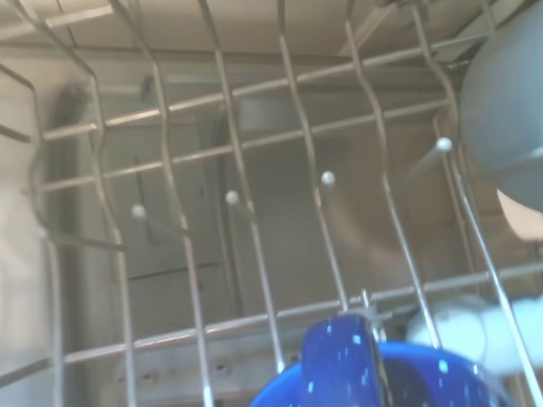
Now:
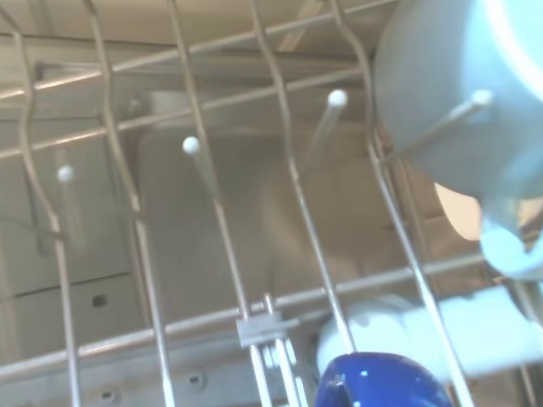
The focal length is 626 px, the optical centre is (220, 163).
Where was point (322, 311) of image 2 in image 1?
[410, 306]
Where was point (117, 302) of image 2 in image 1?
[213, 288]
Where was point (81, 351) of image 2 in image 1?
[207, 330]
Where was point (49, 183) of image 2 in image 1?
[156, 182]
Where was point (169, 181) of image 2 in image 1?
[253, 181]
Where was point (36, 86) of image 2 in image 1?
[170, 107]
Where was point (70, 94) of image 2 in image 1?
[173, 104]
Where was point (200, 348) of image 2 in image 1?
[298, 332]
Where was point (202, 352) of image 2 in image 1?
[300, 336]
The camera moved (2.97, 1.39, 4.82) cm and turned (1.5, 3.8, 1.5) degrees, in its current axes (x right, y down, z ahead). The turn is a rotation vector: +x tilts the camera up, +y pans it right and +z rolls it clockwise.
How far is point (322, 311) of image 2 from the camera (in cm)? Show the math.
Same point in image 1: (410, 306)
Lens distortion: small
Corrected for the turn = (410, 306) rotated by (-1.5, -3.8, -1.5) degrees = (370, 316)
Parallax in x = 370 - 322 = 48 px
Pixels from centre = 370 - 220 = 150 px
Depth = (focal length · move right - pixels from centre · move ahead) / parallax = (626 · 2.97 - 150 · 4.82) / 48 = (1859.22 - 723) / 48 = 1136.22 / 48 = 23.7 cm
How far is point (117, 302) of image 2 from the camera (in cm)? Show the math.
Same point in image 1: (213, 288)
Lens distortion: small
Corrected for the turn = (213, 288) rotated by (-1.5, -3.8, -1.5) degrees = (175, 306)
Parallax in x = 175 - 117 = 58 px
Pixels from centre = 175 - 220 = -45 px
Depth = (focal length · move right - pixels from centre · move ahead) / parallax = (626 · 2.97 - (-45) · 4.82) / 58 = (1859.22 - (-216.9)) / 58 = 2076.12 / 58 = 35.8 cm
